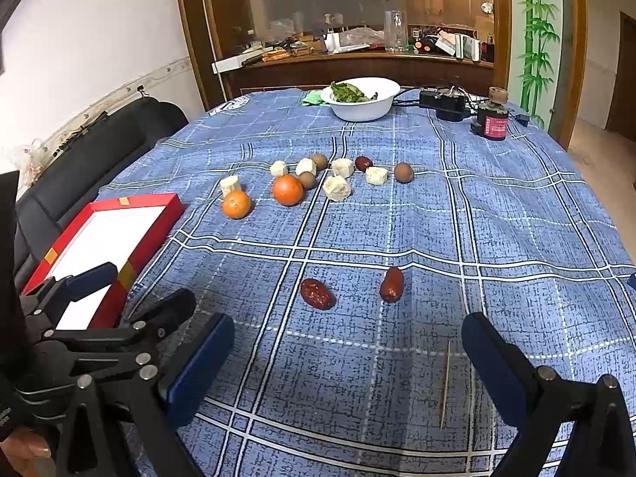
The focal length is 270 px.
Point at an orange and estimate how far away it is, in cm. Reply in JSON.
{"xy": [287, 190], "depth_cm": 27.9}
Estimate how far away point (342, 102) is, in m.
0.455
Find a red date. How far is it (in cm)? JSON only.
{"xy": [311, 289], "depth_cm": 19.6}
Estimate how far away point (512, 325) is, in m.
0.166
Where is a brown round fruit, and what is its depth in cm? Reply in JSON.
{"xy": [404, 174], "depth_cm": 29.5}
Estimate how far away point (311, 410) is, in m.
0.143
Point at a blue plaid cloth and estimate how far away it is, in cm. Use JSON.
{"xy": [319, 416], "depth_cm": 14.0}
